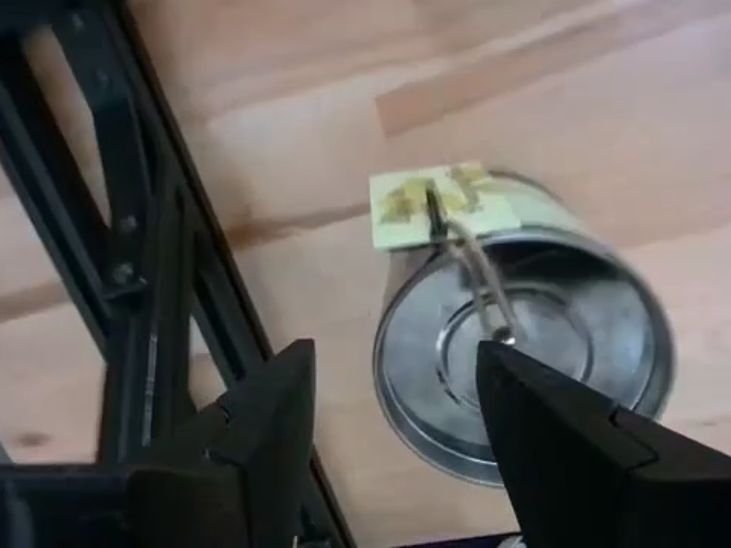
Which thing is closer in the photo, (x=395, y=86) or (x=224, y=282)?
(x=395, y=86)

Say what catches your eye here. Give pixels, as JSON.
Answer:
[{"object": "squat silvery holder", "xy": [521, 347]}]

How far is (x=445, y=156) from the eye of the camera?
0.646ft

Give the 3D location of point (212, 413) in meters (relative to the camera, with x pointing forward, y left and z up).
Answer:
(0.069, 0.022, -0.020)

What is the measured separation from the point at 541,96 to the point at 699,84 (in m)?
0.053

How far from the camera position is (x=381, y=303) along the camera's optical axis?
0.224m

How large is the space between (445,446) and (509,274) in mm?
55

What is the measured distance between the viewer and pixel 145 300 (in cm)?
16.3

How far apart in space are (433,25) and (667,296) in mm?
144

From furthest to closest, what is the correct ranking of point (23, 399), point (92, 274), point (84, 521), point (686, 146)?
point (23, 399) → point (92, 274) → point (686, 146) → point (84, 521)

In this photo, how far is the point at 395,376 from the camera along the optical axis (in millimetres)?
135

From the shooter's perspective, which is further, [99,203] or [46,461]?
[46,461]

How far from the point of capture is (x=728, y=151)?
0.184 metres

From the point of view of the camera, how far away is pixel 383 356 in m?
0.133

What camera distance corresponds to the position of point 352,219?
0.211m

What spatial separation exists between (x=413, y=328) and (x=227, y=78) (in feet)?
0.435

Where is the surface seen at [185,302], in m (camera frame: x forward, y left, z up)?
(0.178, 0.066, -0.010)

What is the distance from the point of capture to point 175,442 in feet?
0.199
